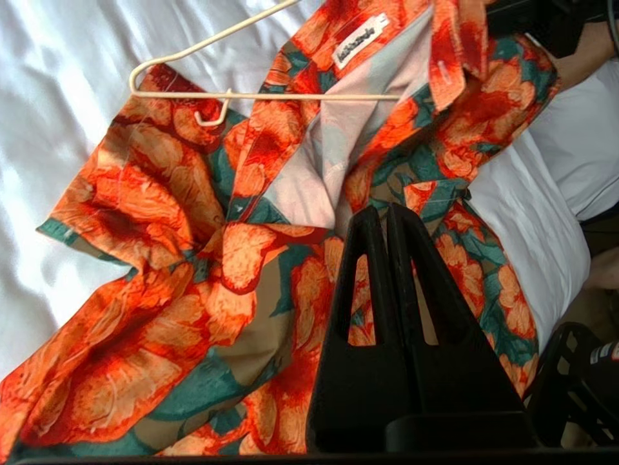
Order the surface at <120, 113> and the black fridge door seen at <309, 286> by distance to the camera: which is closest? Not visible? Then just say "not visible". not visible
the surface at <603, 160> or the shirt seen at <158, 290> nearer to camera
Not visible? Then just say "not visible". the shirt seen at <158, 290>
